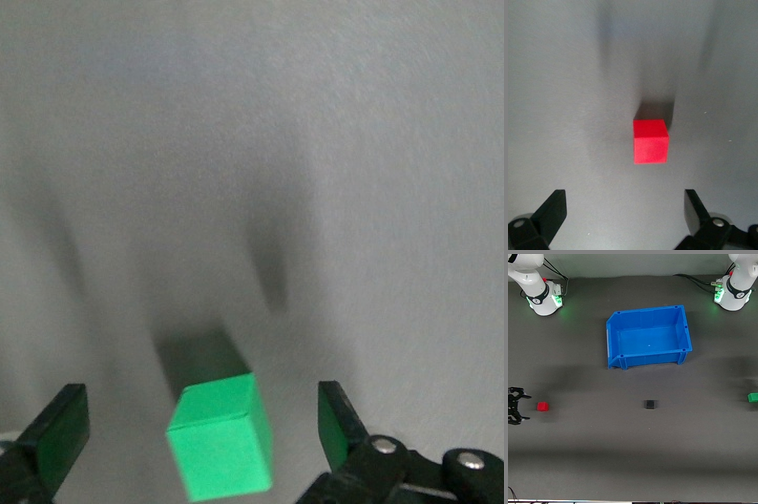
Question: Find which of the green cube located at column 220, row 440 and the point at column 60, row 393 lies farther from the camera. Tell me briefly.
Answer: I'd go with the green cube located at column 220, row 440.

Question: I want to know how far the point at column 371, row 20 is from the camera. Tell me briefly.
Answer: Estimated at 15.9 cm.

Question: From the camera, how far is the point at column 429, row 265? Tell me briefly.
Answer: It's about 17.8 cm away.

Question: Estimate the camera's range to the point at column 472, row 56. Tell me briefly.
Answer: It's 16.0 cm away.

Question: Checking: how far is the point at column 500, row 258 from my camera right now? Tell me briefly.
Answer: The camera is 17.6 cm from the point at column 500, row 258.

Question: Can you measure the green cube located at column 220, row 440 to the point at column 429, row 265? Tell me briefly.
Answer: I get 11.4 cm.

Question: Where along the depth axis is the point at column 465, row 102, counting from the camera? Tell me briefly.
Answer: 16.4 cm.

